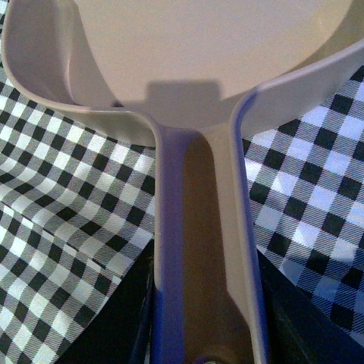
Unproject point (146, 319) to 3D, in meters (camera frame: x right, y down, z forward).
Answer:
(-0.008, 0.032, 0.069)

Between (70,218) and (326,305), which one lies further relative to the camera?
(70,218)

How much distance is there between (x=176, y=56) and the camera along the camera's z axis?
18.7 cm

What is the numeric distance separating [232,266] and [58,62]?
17.9 centimetres

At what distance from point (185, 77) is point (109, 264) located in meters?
0.12

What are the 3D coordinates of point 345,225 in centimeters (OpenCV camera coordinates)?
(8.5, 2.3, 15.9)

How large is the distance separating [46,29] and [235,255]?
0.19 metres

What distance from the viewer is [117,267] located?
16.9 cm

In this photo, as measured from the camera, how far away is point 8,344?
7.20 inches

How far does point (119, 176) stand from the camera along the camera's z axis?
7.67 inches

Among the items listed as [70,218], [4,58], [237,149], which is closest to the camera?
[237,149]

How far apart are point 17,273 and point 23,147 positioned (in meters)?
0.09

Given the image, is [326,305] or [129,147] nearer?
[326,305]

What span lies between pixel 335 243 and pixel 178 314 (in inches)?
4.36

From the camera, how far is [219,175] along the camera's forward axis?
0.10 metres

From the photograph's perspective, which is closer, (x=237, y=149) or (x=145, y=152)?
(x=237, y=149)

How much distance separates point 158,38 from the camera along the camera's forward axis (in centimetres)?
19.4

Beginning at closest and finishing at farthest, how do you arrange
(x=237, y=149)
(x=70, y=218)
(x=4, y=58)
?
(x=237, y=149) < (x=4, y=58) < (x=70, y=218)

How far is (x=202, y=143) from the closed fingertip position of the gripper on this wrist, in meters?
0.04

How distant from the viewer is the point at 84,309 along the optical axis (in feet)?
0.58

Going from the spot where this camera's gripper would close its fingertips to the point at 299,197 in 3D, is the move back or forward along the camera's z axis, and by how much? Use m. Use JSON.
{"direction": "forward", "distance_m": 0.063}

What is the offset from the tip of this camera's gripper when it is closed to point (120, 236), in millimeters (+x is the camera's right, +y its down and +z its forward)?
(-44, 10, 81)

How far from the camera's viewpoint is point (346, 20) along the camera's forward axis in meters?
0.16

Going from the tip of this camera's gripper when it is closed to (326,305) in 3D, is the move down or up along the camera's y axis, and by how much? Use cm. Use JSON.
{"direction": "down", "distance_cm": 4.0}

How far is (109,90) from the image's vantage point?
0.622 ft

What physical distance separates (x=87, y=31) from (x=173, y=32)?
0.202 ft

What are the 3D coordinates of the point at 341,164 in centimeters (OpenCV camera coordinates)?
(8.6, -0.9, 16.5)
